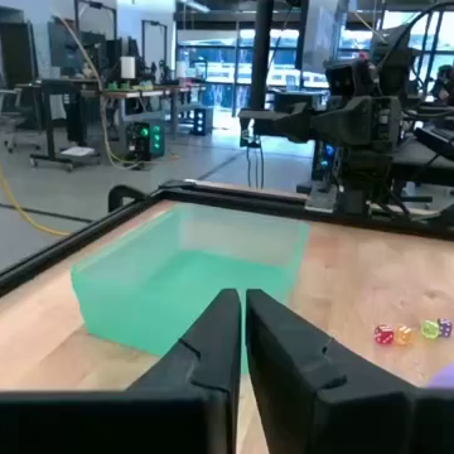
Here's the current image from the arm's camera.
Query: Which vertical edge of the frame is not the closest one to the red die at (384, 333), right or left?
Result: left
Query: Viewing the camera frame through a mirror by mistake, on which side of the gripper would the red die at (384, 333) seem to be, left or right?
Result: left
